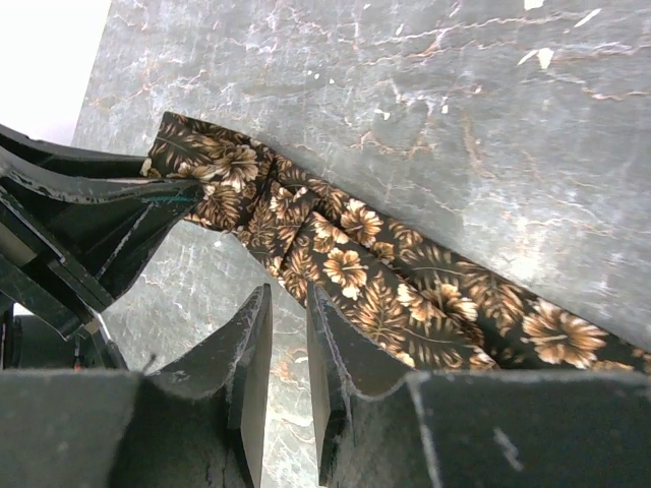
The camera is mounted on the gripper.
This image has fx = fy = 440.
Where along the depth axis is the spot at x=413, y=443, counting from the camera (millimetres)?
The spot at x=413, y=443 sits about 37 mm away.
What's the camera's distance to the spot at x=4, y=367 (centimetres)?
It's 38 cm away.
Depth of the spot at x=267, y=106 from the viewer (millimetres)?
The camera is 287 mm from the spot at x=267, y=106.
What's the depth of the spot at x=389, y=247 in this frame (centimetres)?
The depth is 21 cm.
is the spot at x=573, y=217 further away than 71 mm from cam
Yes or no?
yes
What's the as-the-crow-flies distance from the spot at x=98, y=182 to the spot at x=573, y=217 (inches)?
They're about 8 in apart.
